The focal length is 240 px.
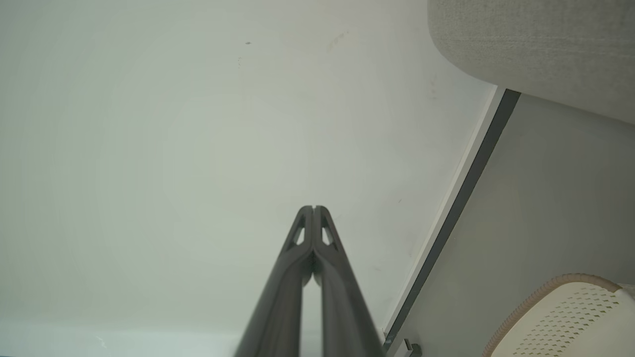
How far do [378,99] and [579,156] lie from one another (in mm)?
375

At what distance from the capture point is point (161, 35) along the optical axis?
16.71 inches

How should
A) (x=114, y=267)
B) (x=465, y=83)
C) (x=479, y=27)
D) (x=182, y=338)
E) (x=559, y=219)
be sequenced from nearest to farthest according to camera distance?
(x=479, y=27) < (x=559, y=219) < (x=465, y=83) < (x=114, y=267) < (x=182, y=338)

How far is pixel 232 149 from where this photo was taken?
0.553 m

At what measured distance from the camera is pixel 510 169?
0.542 meters

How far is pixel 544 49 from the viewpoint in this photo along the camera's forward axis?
0.172 metres

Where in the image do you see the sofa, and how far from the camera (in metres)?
[536,45], 0.177 metres

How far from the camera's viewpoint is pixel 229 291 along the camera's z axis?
826mm

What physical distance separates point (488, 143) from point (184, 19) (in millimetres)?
693

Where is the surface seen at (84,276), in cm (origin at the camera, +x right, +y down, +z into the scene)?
(-73.5, 24.9, 73.6)

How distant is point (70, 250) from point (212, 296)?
0.434 metres

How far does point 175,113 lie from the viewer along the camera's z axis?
50.1 centimetres

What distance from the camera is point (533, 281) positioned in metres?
0.471

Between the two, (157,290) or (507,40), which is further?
(157,290)

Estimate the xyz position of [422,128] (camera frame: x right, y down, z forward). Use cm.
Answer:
(24.3, -16.0, 55.3)

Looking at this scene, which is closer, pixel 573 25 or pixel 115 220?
pixel 573 25

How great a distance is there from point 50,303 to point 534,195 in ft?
4.794

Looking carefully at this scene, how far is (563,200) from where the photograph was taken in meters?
0.423
